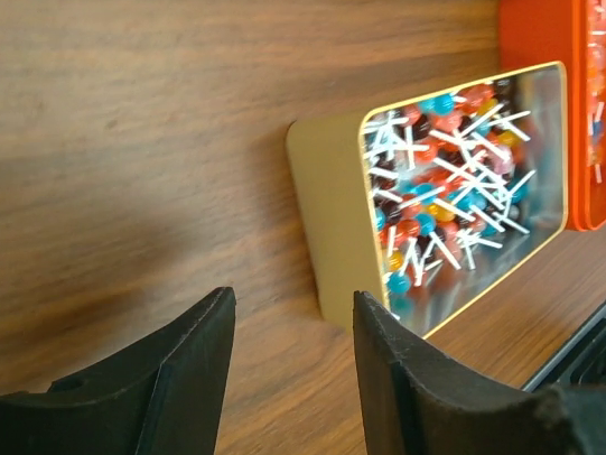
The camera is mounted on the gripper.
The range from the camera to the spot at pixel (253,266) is 207 mm.
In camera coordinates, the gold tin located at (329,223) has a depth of 203 mm.
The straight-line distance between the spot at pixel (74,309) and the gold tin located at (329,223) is 109 mm.
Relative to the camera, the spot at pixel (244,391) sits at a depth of 212 mm.
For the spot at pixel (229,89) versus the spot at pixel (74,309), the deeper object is the spot at pixel (229,89).
